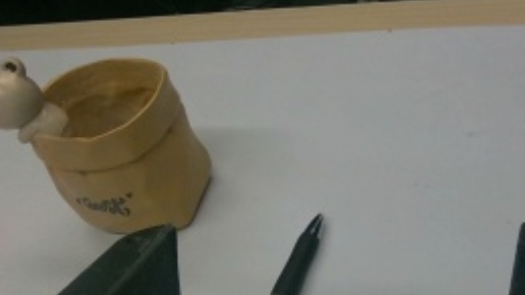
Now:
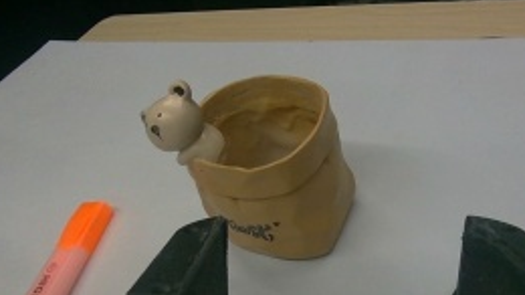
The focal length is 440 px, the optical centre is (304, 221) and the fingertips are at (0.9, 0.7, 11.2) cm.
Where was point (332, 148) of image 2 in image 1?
[175, 119]
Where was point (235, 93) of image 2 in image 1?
[81, 78]
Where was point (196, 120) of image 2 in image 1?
[34, 96]
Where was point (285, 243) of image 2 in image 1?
[142, 216]
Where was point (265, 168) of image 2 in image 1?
[105, 136]
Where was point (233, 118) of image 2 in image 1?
[83, 103]
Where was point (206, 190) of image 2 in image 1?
[56, 170]
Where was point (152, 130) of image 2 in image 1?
out of view
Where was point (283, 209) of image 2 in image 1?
[132, 178]
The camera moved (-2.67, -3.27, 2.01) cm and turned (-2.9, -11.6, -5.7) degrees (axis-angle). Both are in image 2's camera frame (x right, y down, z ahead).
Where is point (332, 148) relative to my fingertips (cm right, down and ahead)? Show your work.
Match in image 1: (175, 119)
Lens distortion: small
With the camera's turn undone = (175, 119) rotated by (2.9, 11.6, 5.7) degrees = (278, 92)
Shift in y = 92 − 148 = -56 px
Pixels from centre = 92 − 221 = -129 px
Depth = (focal length × move down − pixels from centre × move ahead) ÷ shift = (440 × (-3.27) − (-129) × 2.01) ÷ (-56) = (-1438.8 − (-259.29)) ÷ (-56) = -1179.51 ÷ (-56) = 21.1 cm
Right of the camera = (x − centre x) × depth ÷ focal length = (332 − 304) × 21.1 ÷ 440 = 1.3 cm
Down from the camera = (y − centre y) × depth ÷ focal length = (148 − 221) × 21.1 ÷ 440 = -3.5 cm
From the fingertips = (right, down, depth) − fingertips = (1.3, -3.5, 21.1) − (0.9, 0.7, 11.2) = (0.4, -4.2, 9.9) cm
Between the fingers? no
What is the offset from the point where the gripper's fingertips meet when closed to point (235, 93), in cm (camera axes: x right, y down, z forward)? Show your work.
Match in image 1: (81, 78)
Lens distortion: small
With the camera's turn undone = (81, 78) rotated by (2.9, 11.6, 5.7) degrees = (196, 48)
Shift in y = 48 − 93 = -45 px
Pixels from centre = 48 − 221 = -173 px
Depth = (focal length × move down − pixels from centre × move ahead) ÷ shift = (440 × (-3.27) − (-173) × 2.01) ÷ (-45) = (-1438.8 − (-347.73)) ÷ (-45) = -1091.07 ÷ (-45) = 24.2 cm
Right of the camera = (x − centre x) × depth ÷ focal length = (235 − 304) × 24.2 ÷ 440 = -3.8 cm
Down from the camera = (y − centre y) × depth ÷ focal length = (93 − 221) × 24.2 ÷ 440 = -7.0 cm
From the fingertips = (right, down, depth) − fingertips = (-3.8, -7.0, 24.2) − (0.9, 0.7, 11.2) = (-4.7, -7.7, 13.0) cm
Between the fingers? no
